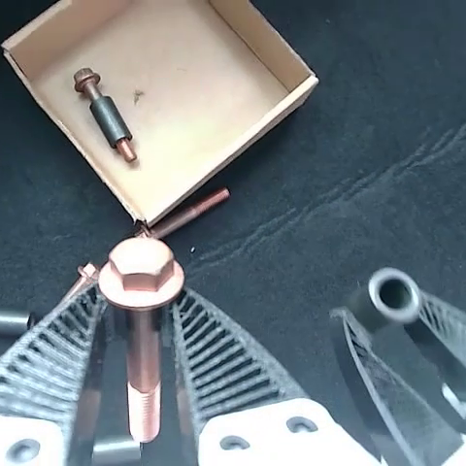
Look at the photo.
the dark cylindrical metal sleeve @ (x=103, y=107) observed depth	31 centimeters.
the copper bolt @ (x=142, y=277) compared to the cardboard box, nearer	The copper bolt.
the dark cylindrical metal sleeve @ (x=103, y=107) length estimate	3 centimeters.
